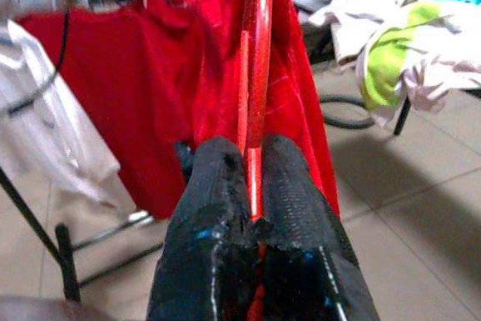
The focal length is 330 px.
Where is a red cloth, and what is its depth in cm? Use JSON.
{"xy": [151, 70], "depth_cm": 71.5}
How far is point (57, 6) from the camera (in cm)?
32.8
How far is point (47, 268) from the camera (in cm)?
105.1
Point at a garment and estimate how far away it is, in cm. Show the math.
Location: (428, 52)
Opposite edges: (411, 4), (439, 110)
Apparent span = √((439 - 411)² + (110 - 4)²) = 110 px
Real span ≈ 18.8 cm
Depth = focal length · real span / apparent span = 330 · 18.8 / 110 = 56.4 cm
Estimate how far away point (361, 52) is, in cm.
59.4
